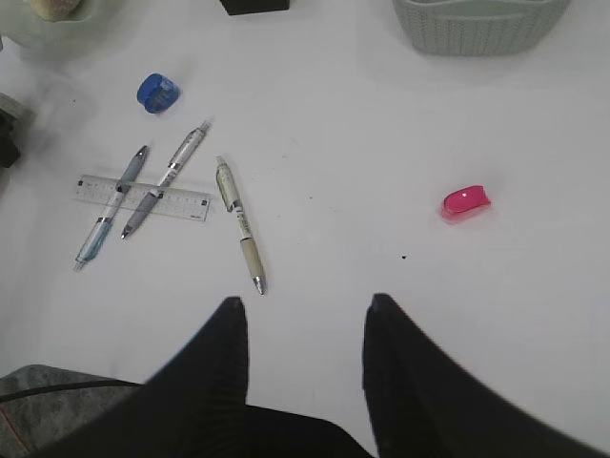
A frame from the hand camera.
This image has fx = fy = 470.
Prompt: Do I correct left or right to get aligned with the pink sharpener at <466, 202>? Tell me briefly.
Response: Right for the pink sharpener at <466, 202>.

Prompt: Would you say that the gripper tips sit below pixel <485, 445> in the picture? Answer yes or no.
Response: No.

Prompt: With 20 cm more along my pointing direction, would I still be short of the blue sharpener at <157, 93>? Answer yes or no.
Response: Yes

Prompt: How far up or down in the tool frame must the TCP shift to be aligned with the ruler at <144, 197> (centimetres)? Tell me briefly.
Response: It's 11.5 cm down in the gripper's frame.

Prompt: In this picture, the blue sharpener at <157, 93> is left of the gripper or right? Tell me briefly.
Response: left

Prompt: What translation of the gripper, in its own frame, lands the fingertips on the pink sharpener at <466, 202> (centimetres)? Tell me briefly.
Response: You'd move 13.7 cm right, 7.7 cm down and 24.4 cm forward.

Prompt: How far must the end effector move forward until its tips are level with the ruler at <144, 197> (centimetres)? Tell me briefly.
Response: 35.3 cm in the pointing direction.

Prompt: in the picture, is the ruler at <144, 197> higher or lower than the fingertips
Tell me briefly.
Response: The ruler at <144, 197> is higher in the picture.

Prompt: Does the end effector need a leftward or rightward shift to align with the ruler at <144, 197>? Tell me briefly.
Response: Left.

